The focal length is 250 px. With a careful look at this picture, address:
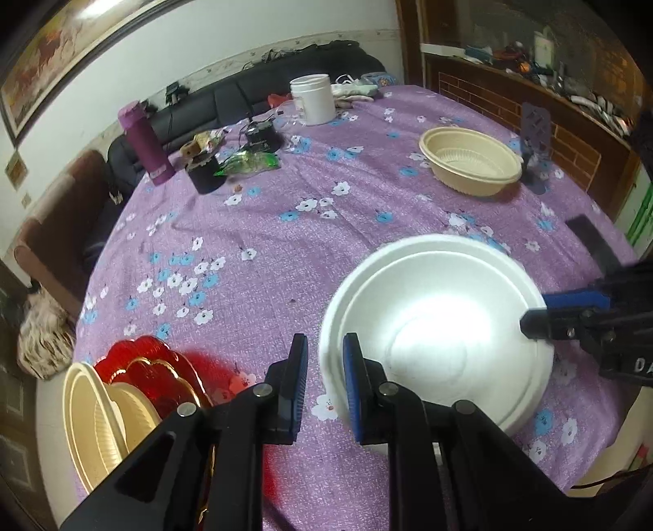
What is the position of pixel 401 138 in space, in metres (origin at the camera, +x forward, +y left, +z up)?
(0.372, -0.131, 0.234)

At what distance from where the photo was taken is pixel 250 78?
1.050 metres

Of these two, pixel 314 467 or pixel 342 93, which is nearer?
pixel 314 467

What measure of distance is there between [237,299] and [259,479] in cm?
20.9

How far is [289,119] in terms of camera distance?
19.82 inches

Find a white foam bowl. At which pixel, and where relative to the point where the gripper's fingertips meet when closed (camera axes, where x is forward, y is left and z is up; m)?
(436, 330), offset (0.039, -0.082, -0.006)

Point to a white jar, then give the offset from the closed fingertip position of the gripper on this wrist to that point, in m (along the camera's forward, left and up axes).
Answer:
(312, 98), offset (0.282, 0.026, 0.388)

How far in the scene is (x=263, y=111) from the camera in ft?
3.793

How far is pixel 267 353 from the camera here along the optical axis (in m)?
0.200

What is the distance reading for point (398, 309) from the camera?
174 millimetres

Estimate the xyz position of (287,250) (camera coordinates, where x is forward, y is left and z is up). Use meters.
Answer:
(0.264, 0.040, 0.026)

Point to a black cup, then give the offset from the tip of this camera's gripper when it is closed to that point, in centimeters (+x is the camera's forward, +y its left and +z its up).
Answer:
(204, 175), offset (22.3, 19.8, 19.7)

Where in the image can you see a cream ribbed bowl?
(471, 166)

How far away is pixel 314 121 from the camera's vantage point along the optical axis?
0.456 metres

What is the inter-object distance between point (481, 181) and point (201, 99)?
1.494 metres

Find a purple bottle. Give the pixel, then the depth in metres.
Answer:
[145,142], 0.386 metres

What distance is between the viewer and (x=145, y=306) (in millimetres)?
251

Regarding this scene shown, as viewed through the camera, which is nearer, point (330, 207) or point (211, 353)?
point (211, 353)

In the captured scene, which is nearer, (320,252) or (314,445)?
(314,445)

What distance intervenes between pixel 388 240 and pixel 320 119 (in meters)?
0.364

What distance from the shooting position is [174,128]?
41.54 inches

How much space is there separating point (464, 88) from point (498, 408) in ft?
4.380
